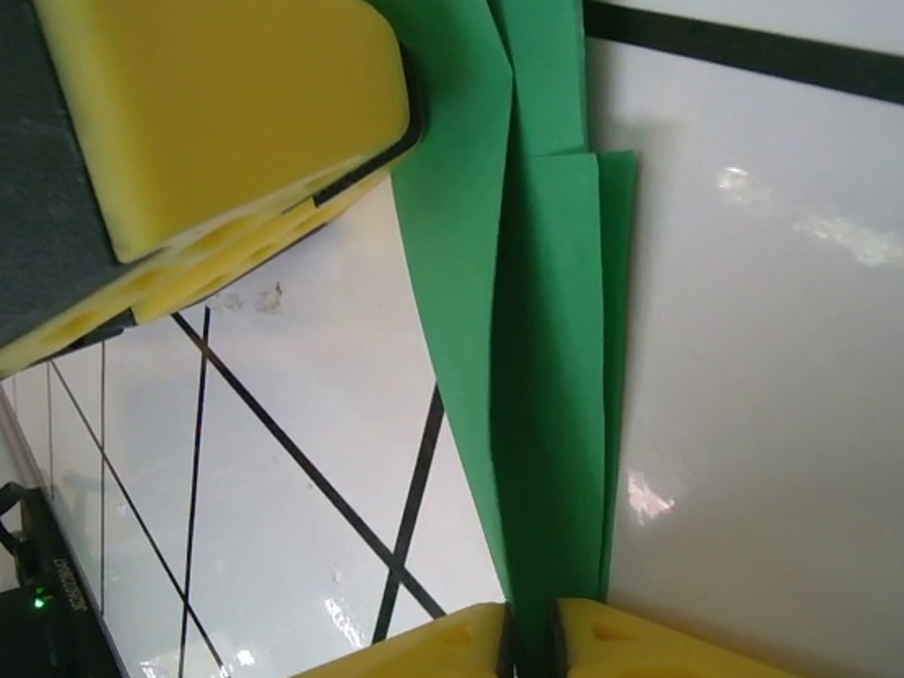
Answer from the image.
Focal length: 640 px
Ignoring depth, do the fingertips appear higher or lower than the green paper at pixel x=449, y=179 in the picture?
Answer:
lower
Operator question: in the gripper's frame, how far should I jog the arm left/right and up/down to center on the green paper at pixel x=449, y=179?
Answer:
left: 0.013 m and up: 0.059 m
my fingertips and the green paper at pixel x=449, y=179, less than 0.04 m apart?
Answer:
no
